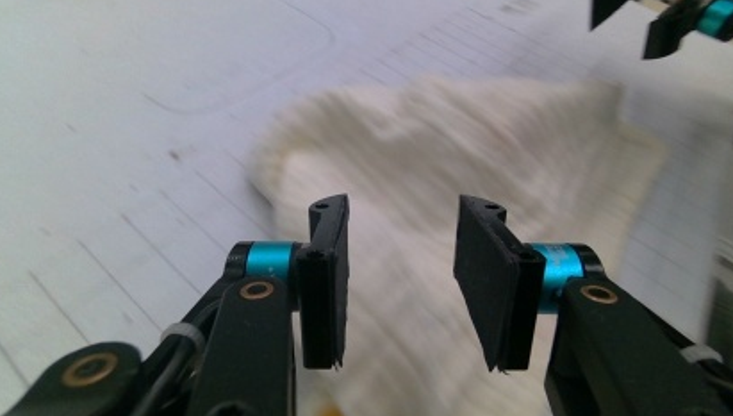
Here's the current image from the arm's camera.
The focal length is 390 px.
<question>What depth does the camera see the cloth seen at 452,145 at, in millimeters?</question>
<answer>207 millimetres</answer>
<question>What depth does the camera see point 452,213 at, in millimeters?</question>
<answer>203 millimetres</answer>
<question>What depth does the camera see point 311,309 at, in millimeters?</question>
<answer>76 millimetres</answer>
<question>What depth does the camera see point 229,288 at, in millimeters?</question>
<answer>70 millimetres</answer>
<question>What depth does the camera see point 312,27 at, in millimeters?</question>
<answer>299 millimetres</answer>
<question>What depth does the camera see point 254,272 at, in millimeters?</question>
<answer>80 millimetres</answer>
